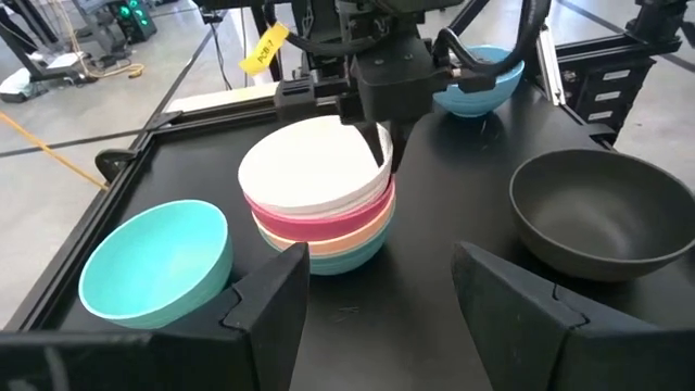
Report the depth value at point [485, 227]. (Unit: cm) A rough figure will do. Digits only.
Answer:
41
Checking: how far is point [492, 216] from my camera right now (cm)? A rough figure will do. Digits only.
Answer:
42
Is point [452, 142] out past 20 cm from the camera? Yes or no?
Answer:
Yes.
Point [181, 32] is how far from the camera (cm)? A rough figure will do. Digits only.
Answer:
440
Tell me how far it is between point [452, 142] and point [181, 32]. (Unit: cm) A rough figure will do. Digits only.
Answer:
492
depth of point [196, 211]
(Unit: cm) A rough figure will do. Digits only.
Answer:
41
